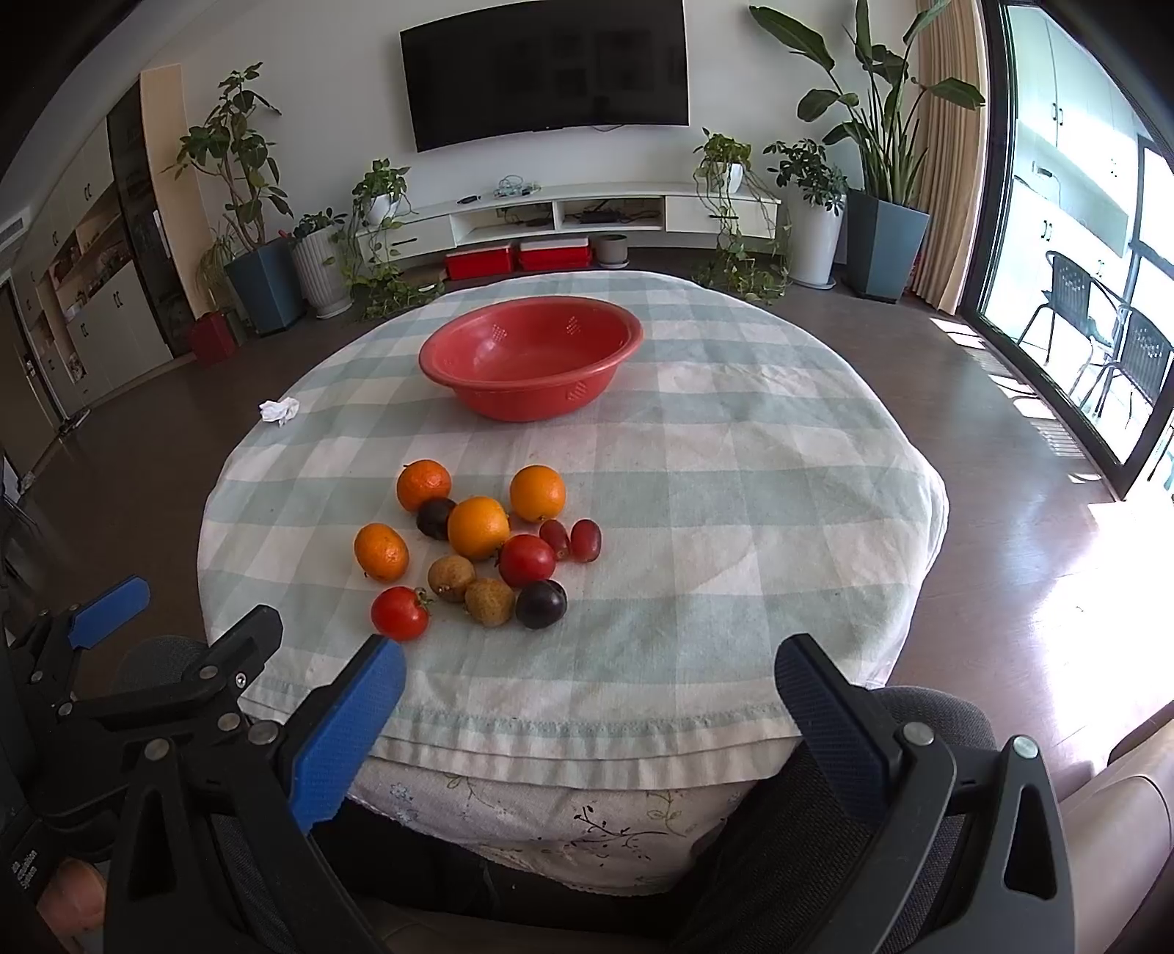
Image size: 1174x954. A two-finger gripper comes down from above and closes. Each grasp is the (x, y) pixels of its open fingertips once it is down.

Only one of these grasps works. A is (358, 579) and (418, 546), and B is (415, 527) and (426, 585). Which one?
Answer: A

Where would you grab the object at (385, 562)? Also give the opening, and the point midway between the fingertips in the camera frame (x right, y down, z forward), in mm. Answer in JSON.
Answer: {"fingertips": [[354, 584], [420, 539]], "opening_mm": 54, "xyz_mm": [-130, 34, 270]}

